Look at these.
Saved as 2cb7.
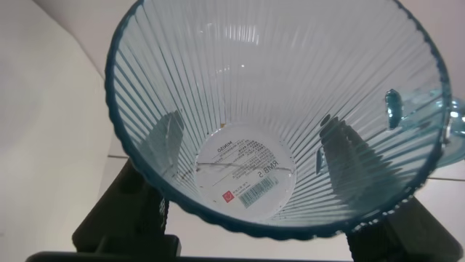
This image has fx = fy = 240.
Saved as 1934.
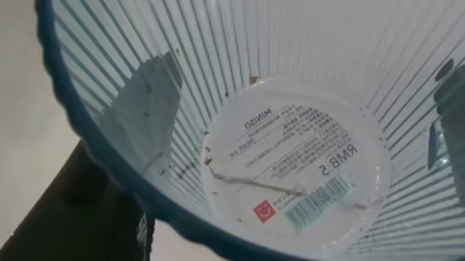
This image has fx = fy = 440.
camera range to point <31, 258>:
7cm.
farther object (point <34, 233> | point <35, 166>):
Point <35, 166>.
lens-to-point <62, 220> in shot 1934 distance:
8cm.
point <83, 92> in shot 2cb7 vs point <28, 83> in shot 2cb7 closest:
Point <28, 83> in shot 2cb7.
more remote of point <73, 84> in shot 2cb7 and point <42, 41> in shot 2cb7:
Point <73, 84> in shot 2cb7.
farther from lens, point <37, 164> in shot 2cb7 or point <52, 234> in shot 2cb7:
Point <52, 234> in shot 2cb7.
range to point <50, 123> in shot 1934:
33cm.
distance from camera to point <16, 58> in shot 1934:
28cm.
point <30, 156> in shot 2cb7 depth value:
32cm.
